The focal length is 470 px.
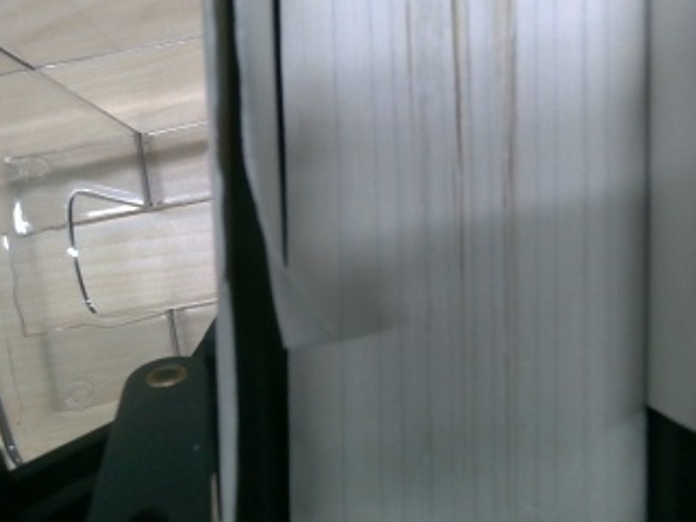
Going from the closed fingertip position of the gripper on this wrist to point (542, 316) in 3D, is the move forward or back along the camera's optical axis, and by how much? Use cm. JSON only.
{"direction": "back", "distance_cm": 4.8}

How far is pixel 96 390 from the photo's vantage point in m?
0.261

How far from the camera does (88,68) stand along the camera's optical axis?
0.260 metres

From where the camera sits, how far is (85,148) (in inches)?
10.28

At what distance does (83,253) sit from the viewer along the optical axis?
0.859 ft

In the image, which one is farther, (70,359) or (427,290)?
(70,359)

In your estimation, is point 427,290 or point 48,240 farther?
point 48,240

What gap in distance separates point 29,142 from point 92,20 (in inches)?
2.96

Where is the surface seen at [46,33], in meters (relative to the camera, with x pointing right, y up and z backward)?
(-0.164, 0.124, -0.260)

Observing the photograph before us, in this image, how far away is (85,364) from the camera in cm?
26.1

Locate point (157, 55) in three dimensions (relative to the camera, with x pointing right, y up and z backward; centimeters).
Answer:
(-10.4, 11.2, -25.9)

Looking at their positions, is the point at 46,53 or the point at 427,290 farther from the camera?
the point at 46,53

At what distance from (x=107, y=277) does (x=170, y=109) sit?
0.321ft

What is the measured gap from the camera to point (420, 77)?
64 millimetres

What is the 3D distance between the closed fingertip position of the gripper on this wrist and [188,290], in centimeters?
17.7

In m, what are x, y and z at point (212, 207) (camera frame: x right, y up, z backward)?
(-0.074, 0.029, -0.259)

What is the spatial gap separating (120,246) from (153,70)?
0.098 metres

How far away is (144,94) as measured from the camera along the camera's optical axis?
0.260 meters

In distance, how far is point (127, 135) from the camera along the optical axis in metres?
0.260

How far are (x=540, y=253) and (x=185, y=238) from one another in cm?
22.6

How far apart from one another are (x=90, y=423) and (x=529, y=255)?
0.273 meters

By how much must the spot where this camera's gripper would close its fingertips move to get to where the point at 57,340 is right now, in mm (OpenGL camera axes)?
(-172, -36, -149)

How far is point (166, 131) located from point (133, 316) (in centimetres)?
10.3

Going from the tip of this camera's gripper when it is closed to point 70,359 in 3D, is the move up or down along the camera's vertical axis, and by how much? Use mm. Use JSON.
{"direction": "down", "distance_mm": 47}

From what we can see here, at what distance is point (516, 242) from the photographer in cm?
6.5
